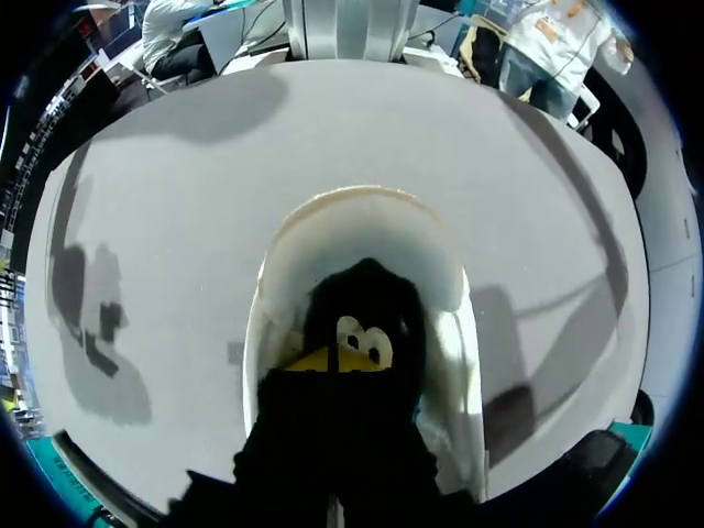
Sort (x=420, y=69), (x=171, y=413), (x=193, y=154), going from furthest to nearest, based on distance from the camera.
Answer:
(x=420, y=69) → (x=193, y=154) → (x=171, y=413)

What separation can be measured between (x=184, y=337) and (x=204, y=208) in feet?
0.34

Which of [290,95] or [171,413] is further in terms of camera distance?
[290,95]

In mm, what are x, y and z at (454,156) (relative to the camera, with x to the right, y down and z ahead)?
(102, -98, 182)

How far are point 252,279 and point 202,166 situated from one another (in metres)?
0.12

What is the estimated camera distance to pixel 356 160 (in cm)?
17.5

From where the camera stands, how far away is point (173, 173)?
169 mm

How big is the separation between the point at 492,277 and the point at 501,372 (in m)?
0.08

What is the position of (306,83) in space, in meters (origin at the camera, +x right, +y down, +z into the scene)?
(-0.042, -0.199, 0.198)

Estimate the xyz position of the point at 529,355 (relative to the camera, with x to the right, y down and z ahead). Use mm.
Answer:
(164, 82, 145)

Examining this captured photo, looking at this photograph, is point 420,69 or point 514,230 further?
point 420,69

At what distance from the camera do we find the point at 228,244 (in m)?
0.16

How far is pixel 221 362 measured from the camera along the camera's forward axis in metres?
0.14

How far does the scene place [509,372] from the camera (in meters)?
0.14

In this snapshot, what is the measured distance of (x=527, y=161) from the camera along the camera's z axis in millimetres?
190

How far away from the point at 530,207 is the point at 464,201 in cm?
8.9

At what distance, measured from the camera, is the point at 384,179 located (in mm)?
172

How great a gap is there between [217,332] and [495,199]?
0.25 metres

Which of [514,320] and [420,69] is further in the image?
[420,69]

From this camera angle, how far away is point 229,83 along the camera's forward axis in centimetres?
20.0

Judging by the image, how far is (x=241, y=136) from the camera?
7.03 inches

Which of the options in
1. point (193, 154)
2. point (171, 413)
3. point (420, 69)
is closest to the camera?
point (171, 413)

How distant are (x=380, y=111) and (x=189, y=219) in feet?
0.65
